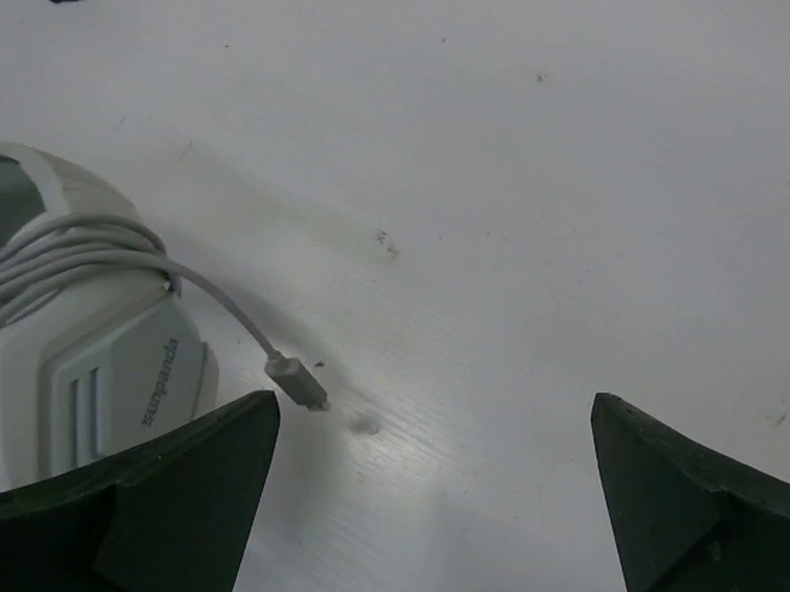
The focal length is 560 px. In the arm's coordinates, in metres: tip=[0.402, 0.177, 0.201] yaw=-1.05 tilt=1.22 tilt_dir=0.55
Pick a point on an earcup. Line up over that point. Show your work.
Earcup: at (88, 368)
Where the gripper would land: (473, 474)
Offset right in the picture ≈ -0.128 m
Offset up in the picture ≈ 0.023 m
Picture right, in the arm's axes = (cos(yaw), sin(yaw)) = (cos(-1.05), sin(-1.05)) = (0.498, -0.867)
Picture up, in the arm's axes = (-sin(yaw), cos(yaw)) = (0.867, 0.498)
Move = offset right · picture right + offset up · picture up = -0.128 · (0.498, -0.867) + 0.023 · (0.867, 0.498) = (-0.044, 0.122) m
Goal = tip + move = (0.402, 0.177) + (-0.044, 0.122) = (0.358, 0.299) m
Distance to move = √((-0.044)² + 0.122²) = 0.130 m
Already lined up (within 0.02 m)? 0.130 ≥ 0.02, so no
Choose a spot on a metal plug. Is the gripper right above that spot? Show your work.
Metal plug: at (296, 379)
Where the gripper would land: (473, 474)
Offset right in the picture ≈ -0.096 m
Offset up in the picture ≈ 0.049 m
Picture right, in the arm's axes = (cos(yaw), sin(yaw)) = (cos(-1.05), sin(-1.05)) = (0.498, -0.867)
Picture up, in the arm's axes = (-sin(yaw), cos(yaw)) = (0.867, 0.498)
Move = offset right · picture right + offset up · picture up = -0.096 · (0.498, -0.867) + 0.049 · (0.867, 0.498) = (-0.005, 0.108) m
Goal = tip + move = (0.402, 0.177) + (-0.005, 0.108) = (0.397, 0.285) m
Distance to move = √((-0.005)² + 0.108²) = 0.108 m
Lined up (within 0.02 m)? 0.108 ≥ 0.02, so no
